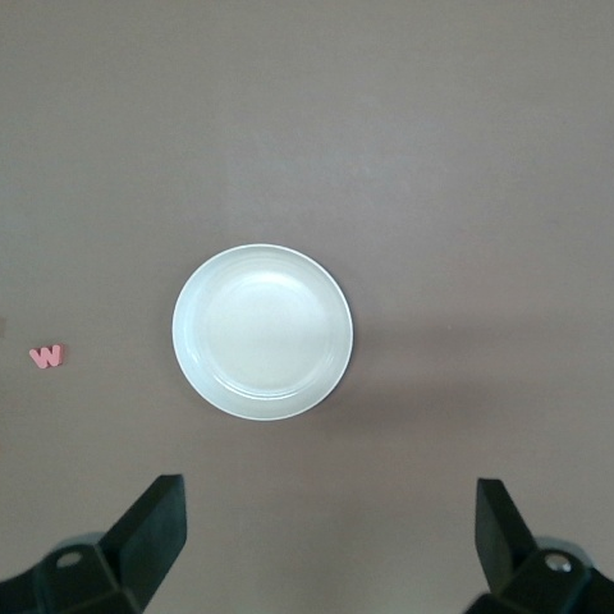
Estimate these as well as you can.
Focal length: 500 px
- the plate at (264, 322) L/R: left
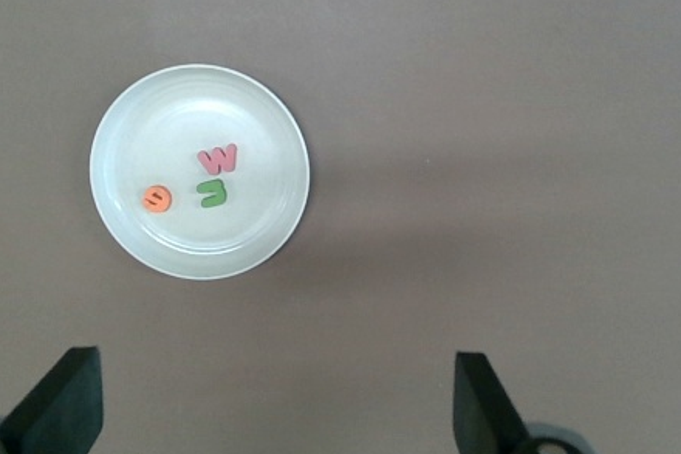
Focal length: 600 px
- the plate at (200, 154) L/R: left
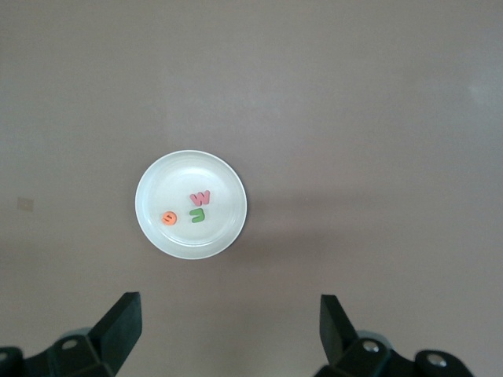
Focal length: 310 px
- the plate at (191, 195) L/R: left
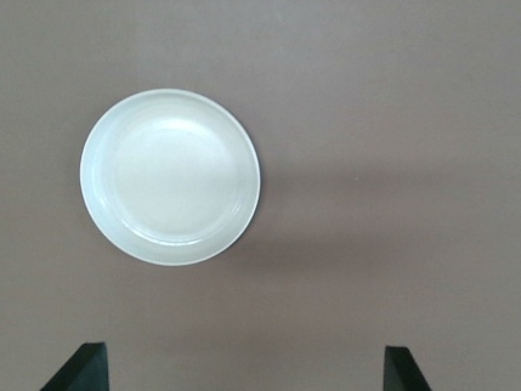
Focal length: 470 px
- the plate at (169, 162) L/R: left
